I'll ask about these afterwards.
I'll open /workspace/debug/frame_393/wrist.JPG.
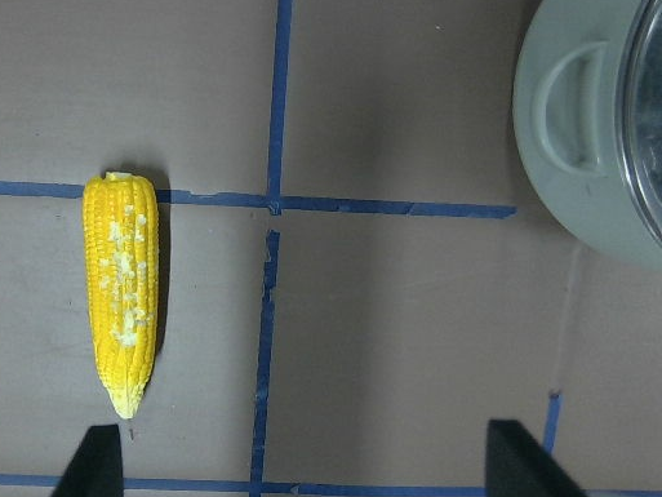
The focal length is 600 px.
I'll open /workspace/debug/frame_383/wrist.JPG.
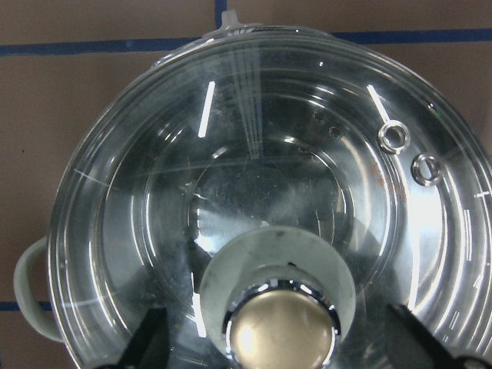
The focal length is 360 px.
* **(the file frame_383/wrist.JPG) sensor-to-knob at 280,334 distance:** 13.2 centimeters.
